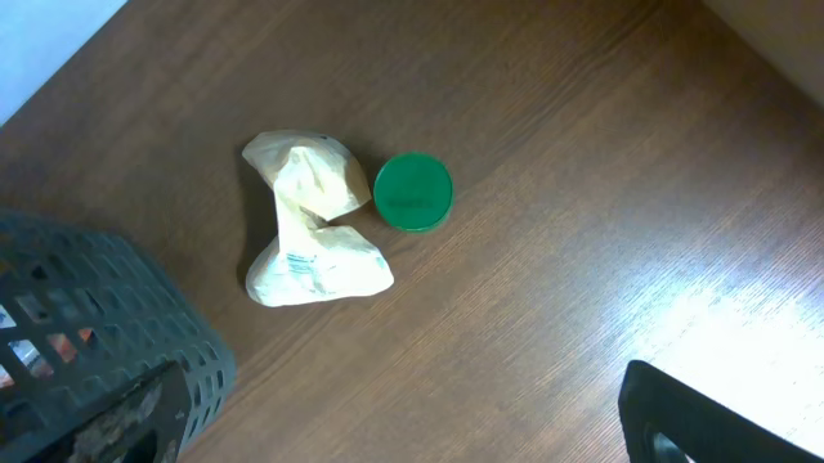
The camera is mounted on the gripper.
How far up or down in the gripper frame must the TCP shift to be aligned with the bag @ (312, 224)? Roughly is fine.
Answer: down 0.08 metres
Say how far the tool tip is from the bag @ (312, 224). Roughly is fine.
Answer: 0.30 metres
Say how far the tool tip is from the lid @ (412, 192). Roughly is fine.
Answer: 0.26 metres
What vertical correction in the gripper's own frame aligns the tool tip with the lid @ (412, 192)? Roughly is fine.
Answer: down 0.04 metres
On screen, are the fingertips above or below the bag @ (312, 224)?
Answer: below
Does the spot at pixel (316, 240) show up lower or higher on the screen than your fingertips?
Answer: higher
